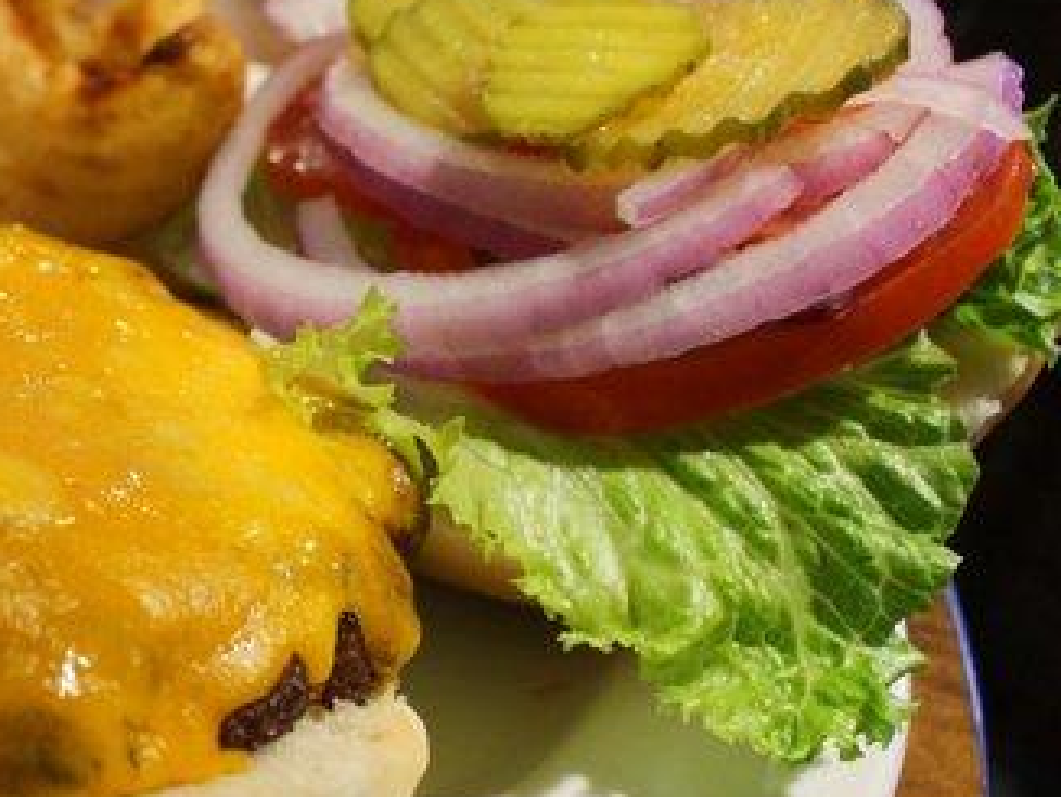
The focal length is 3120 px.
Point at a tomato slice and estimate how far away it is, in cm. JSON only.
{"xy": [799, 333], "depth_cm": 39.8}
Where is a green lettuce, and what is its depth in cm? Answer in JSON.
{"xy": [698, 528], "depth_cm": 39.8}
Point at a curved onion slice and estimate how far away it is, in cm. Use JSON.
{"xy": [763, 271], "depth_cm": 39.3}
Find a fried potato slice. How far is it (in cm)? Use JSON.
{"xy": [40, 86], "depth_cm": 44.8}
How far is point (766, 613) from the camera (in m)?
0.395
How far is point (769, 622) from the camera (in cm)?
39.4
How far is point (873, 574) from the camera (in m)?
0.398
